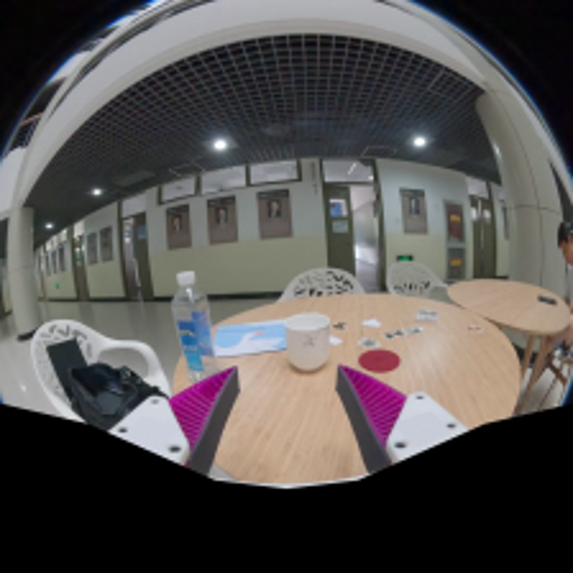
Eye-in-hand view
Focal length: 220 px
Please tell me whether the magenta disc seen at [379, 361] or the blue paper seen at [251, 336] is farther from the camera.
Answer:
blue paper
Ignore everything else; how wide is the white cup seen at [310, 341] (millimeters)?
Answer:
76
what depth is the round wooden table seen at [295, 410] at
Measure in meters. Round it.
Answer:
0.31
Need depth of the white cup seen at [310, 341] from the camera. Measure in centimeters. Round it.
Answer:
39
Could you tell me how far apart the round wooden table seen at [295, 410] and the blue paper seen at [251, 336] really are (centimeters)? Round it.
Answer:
33
